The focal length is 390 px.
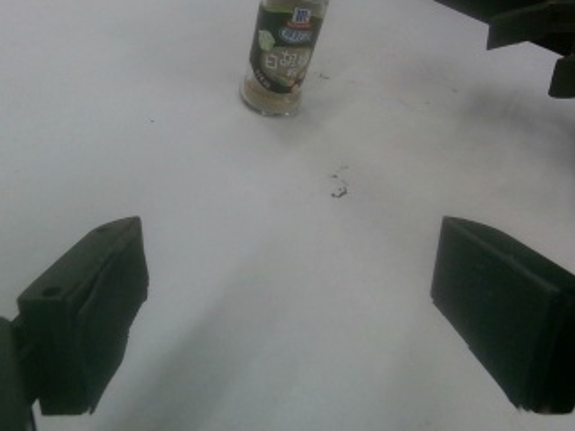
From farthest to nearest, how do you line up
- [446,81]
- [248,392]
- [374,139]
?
1. [446,81]
2. [374,139]
3. [248,392]

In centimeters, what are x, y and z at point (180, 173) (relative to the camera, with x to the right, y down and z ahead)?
(-5.6, -2.2, 19.8)

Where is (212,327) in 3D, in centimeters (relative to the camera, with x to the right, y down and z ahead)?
(-2.9, 4.3, 14.9)

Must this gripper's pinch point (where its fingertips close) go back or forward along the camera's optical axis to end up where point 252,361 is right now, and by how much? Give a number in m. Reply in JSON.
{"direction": "forward", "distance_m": 0.031}

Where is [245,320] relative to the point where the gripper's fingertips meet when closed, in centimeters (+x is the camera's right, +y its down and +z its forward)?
(-1.6, 3.4, 4.1)

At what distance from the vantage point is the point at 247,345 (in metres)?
0.148

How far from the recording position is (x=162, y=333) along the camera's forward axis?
14.2cm

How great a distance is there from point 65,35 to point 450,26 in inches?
16.63

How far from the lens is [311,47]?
22.9 cm

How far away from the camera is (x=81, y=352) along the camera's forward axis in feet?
0.201

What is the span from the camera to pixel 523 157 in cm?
30.8

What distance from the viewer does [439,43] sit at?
425mm

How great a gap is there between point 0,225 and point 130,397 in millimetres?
91

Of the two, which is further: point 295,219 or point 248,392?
point 295,219

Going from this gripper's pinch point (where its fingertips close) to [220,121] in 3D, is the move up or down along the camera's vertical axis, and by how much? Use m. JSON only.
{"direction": "up", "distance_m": 0.065}

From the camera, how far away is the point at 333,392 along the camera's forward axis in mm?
146

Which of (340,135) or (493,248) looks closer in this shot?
(493,248)

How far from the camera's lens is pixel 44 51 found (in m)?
0.236

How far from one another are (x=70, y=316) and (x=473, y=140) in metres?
0.308

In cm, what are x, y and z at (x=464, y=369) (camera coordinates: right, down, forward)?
(7.3, 6.4, 16.9)

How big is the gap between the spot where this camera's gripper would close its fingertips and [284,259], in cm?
6.8

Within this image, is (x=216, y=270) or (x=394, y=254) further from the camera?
(x=394, y=254)

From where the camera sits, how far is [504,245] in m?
0.084

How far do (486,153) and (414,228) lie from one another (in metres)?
0.120

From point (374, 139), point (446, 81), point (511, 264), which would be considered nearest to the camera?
point (511, 264)

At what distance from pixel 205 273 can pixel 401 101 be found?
227 millimetres

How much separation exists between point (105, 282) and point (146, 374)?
0.251ft
